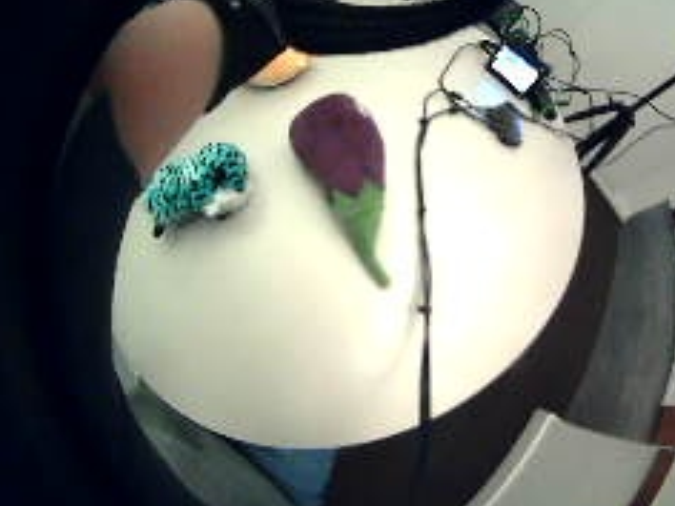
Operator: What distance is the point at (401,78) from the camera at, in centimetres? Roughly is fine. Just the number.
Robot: 34
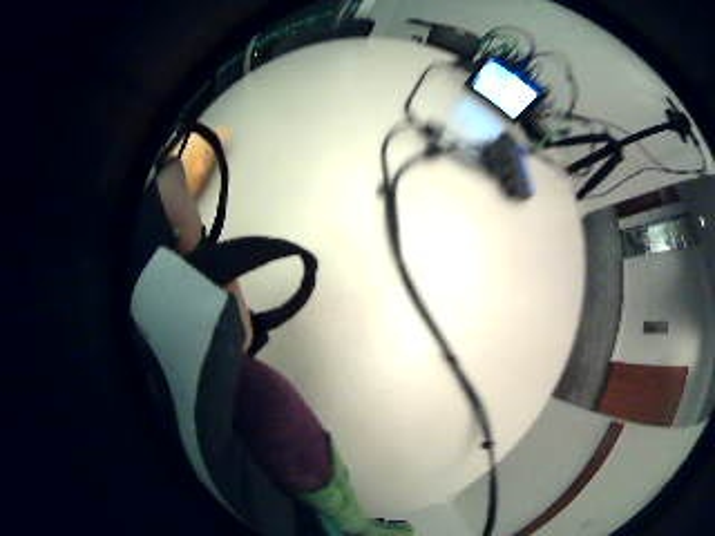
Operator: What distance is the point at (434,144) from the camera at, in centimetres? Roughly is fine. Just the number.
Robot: 18
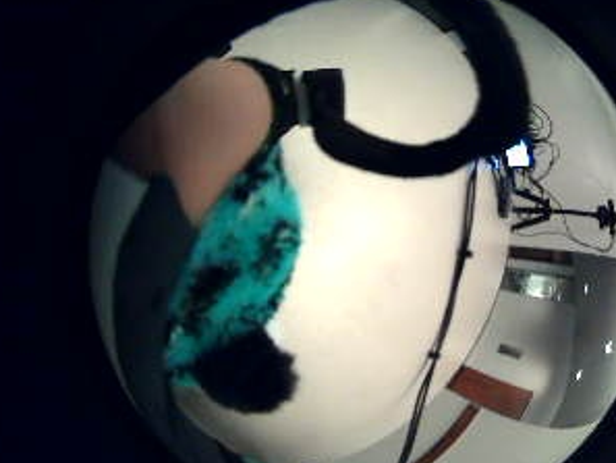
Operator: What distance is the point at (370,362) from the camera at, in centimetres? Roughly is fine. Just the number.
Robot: 11
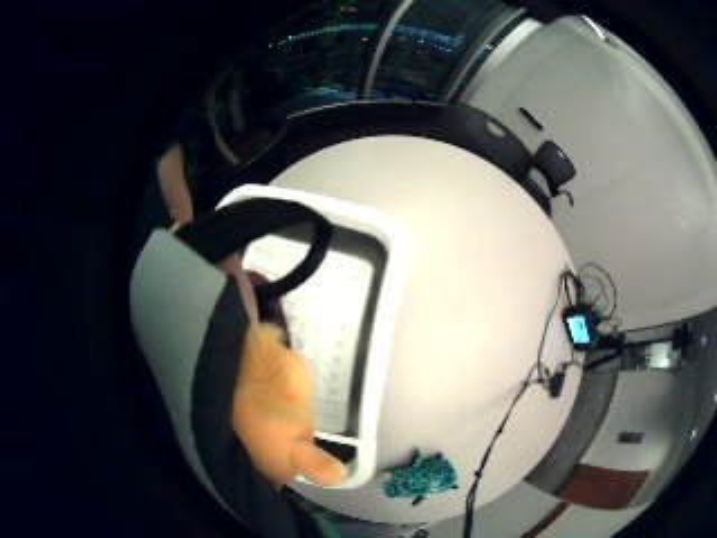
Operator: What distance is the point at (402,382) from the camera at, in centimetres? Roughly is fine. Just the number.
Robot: 29
